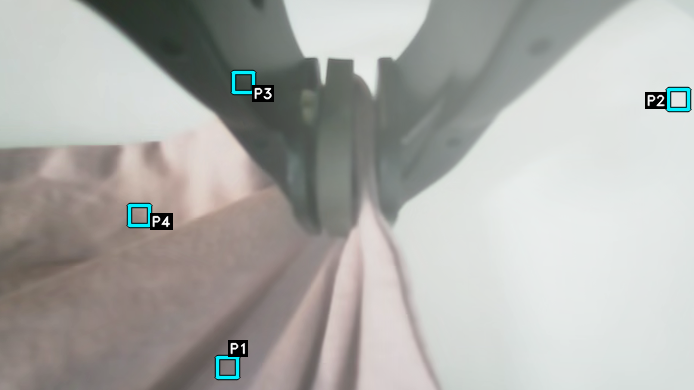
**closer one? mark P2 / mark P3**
Mark P3.

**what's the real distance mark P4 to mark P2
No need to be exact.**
31 centimeters.

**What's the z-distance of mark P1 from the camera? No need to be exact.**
12 centimeters.

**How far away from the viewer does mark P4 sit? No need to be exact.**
14 centimeters.

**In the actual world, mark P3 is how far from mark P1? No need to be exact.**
9 centimeters.

